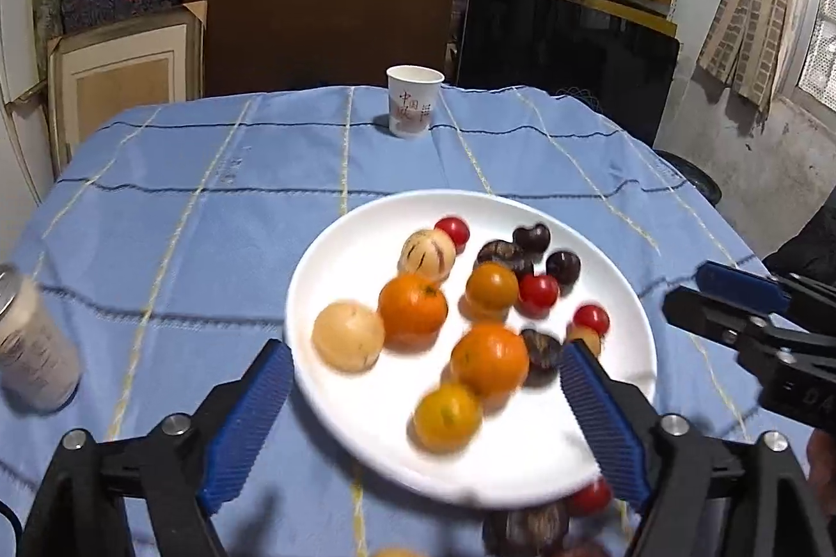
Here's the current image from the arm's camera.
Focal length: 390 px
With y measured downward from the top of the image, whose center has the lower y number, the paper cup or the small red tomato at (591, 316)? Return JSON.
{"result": "the paper cup"}
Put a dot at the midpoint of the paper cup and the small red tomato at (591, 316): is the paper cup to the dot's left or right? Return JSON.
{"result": "left"}
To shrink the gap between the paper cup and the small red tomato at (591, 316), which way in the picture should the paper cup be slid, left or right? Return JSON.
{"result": "right"}
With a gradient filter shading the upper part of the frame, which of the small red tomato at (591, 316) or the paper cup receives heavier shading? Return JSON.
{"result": "the paper cup"}
